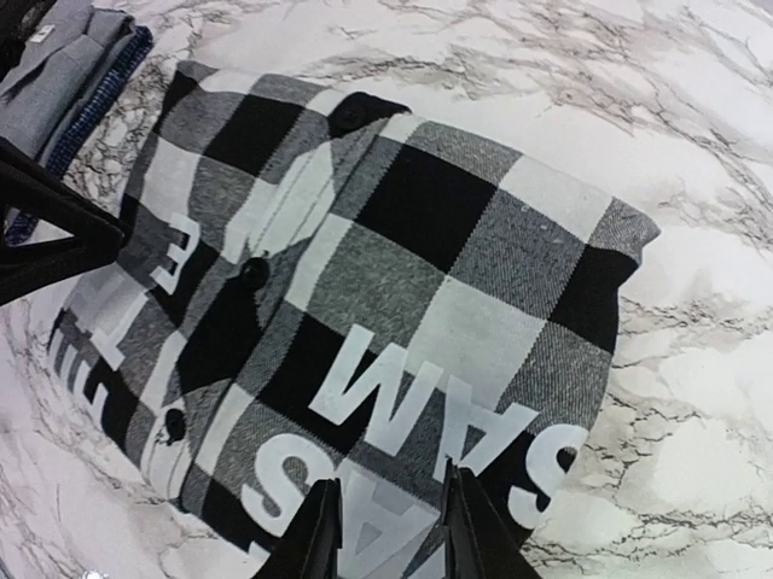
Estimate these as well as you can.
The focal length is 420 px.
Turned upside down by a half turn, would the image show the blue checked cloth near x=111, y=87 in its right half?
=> yes
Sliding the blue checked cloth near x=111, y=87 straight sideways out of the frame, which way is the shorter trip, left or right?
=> left
